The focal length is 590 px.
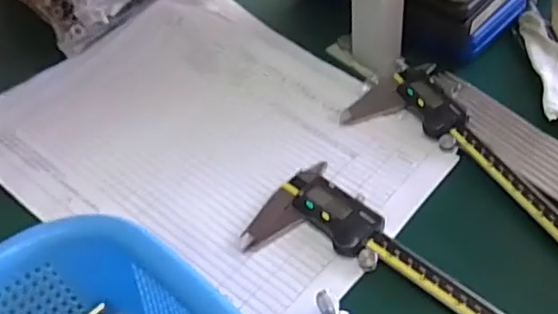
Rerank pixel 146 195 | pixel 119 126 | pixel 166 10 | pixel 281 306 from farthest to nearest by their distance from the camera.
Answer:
pixel 166 10 → pixel 119 126 → pixel 146 195 → pixel 281 306

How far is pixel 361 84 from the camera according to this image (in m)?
0.467

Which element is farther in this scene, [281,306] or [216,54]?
[216,54]

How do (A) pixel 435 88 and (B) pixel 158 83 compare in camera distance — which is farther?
(B) pixel 158 83

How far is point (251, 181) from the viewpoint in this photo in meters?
0.422

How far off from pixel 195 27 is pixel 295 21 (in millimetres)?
88

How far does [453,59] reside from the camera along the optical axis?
46.5 centimetres

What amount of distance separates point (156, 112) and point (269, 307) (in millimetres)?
188

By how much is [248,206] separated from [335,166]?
66 mm

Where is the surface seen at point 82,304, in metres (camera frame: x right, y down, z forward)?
(-0.104, 0.080, 0.361)

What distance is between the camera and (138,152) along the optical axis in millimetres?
452

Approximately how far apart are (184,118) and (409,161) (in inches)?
6.82

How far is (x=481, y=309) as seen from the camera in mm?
337

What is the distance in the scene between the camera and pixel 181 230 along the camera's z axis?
0.404 m

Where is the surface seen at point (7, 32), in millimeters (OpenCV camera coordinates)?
(-269, -129, 665)

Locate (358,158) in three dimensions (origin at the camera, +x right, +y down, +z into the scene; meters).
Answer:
(0.058, 0.001, 0.427)

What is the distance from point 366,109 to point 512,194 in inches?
5.19

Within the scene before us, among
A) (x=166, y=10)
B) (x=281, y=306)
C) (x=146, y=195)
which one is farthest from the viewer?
(x=166, y=10)

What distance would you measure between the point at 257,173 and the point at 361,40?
0.135 metres

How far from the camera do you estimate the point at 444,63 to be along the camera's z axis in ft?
1.542

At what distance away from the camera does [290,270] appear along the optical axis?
376mm

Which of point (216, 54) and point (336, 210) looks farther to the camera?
point (216, 54)

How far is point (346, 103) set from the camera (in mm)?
461
